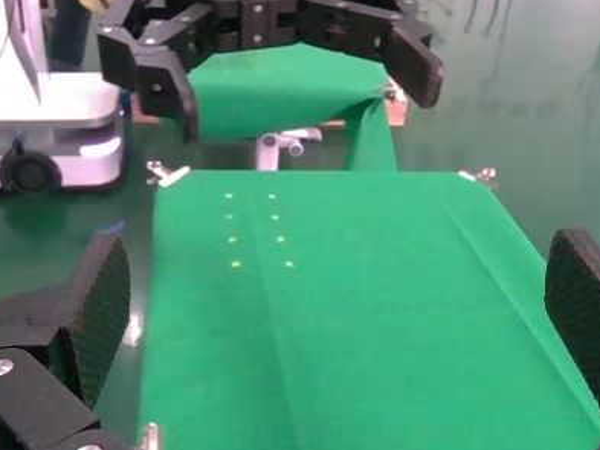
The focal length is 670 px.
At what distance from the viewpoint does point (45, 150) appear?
1.835m

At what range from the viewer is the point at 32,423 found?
8.8 centimetres

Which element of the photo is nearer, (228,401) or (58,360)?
(58,360)

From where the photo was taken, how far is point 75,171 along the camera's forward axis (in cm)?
186.5

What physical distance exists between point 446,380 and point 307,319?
175 mm

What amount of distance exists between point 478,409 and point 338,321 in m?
0.188

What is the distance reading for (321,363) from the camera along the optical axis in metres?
0.733

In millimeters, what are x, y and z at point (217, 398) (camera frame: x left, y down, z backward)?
(85, 179, -688)

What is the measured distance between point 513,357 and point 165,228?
49.1 centimetres

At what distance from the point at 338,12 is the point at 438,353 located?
0.535m

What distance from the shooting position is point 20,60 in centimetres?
172.7

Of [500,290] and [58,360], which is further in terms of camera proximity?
[500,290]

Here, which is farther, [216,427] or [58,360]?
[216,427]

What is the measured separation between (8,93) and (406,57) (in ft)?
5.655

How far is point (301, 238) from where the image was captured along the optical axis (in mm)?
925

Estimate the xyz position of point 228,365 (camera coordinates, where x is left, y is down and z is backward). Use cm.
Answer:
(7.8, 15.2, -72.5)

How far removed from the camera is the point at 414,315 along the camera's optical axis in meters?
0.803

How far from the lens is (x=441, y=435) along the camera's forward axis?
658 millimetres

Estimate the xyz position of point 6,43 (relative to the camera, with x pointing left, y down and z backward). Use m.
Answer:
(0.754, -0.468, -1.693)

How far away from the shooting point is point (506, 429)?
66.5 cm

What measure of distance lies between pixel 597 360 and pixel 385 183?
934mm
